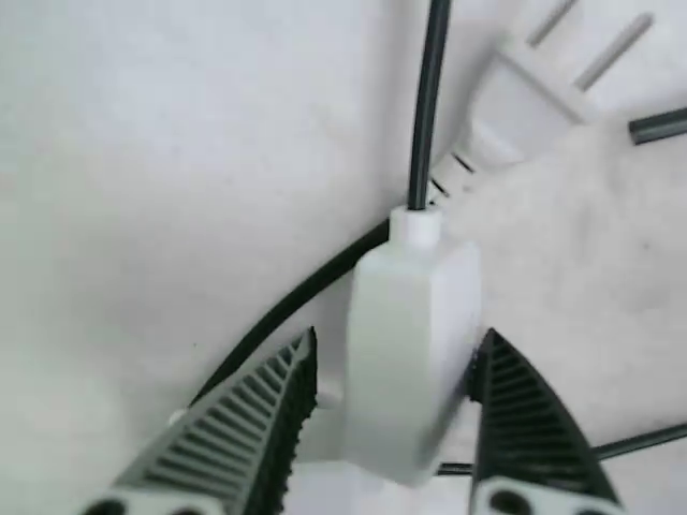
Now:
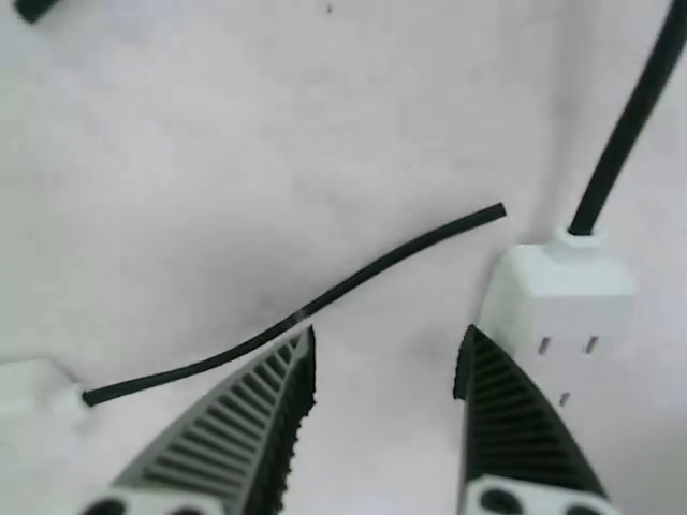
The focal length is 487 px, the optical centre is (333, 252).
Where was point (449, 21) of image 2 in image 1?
out of view
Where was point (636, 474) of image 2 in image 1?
out of view
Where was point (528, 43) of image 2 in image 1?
out of view
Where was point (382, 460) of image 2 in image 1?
out of view
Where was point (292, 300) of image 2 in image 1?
[616, 433]
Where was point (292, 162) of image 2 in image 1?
out of view
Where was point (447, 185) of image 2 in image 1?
out of view
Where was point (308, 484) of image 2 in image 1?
out of view
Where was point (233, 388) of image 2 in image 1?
on the gripper
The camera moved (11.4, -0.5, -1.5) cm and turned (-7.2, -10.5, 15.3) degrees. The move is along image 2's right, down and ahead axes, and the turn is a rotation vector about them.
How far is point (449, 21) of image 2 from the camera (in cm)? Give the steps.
Match in image 1: out of view, so can't triangulate
Estimated depth ≈ 8.9 cm
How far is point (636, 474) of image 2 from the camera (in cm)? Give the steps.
Match in image 1: out of view, so can't triangulate
Estimated depth ≈ 19.1 cm
